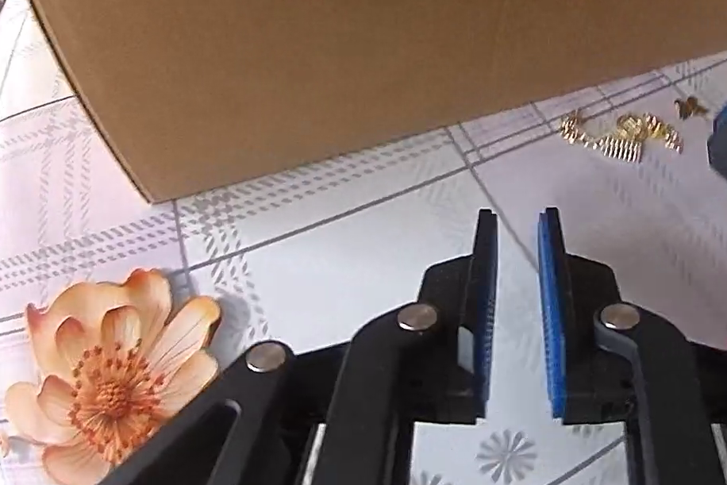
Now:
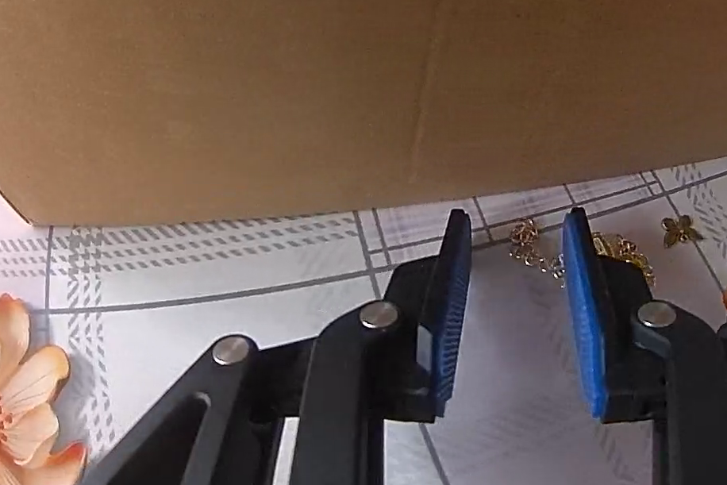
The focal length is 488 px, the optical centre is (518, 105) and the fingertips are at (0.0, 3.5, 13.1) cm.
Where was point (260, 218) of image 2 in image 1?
[369, 146]
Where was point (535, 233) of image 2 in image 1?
[580, 122]
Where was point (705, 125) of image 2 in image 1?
[692, 24]
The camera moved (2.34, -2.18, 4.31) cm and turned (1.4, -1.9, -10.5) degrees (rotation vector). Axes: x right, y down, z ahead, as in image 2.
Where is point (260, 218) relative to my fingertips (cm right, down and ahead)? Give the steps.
Match in image 1: (369, 146)
Lens distortion: too large to triangulate
Depth: about 11.6 cm
Right of the camera: about -7.0 cm
Down from the camera: about 3.1 cm
Offset = (right, down, depth) - fingertips = (-7.0, 3.1, 11.6) - (0.0, 3.5, 13.1) = (-7.0, -0.4, -1.5) cm
Between the fingers? no
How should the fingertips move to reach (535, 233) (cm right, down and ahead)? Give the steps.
Match in image 1: (580, 122)
Lens distortion: small
Corrected for the turn = (580, 122) rotated by (-1.4, 1.9, 10.5) degrees = (591, 147)
Shift in y = 147 - 233 = -86 px
Pixels from centre = 147 - 105 = 42 px
Depth = (focal length * move down - pixels from centre * move ahead) / shift = (488 * (-2.18) - 42 * 4.31) / (-86) = (-1063.84 - 181.02) / (-86) = -1244.86 / (-86) = 14.5 cm
Right of the camera = (x - centre x) * depth / focal length = (535 - 518) * 14.5 / 488 = 0.5 cm
Down from the camera = (y - centre y) * depth / focal length = (233 - 105) * 14.5 / 488 = 3.8 cm
Offset = (right, down, depth) - fingertips = (0.5, 3.8, 14.5) - (0.0, 3.5, 13.1) = (0.5, 0.3, 1.4) cm
Between the fingers? maybe
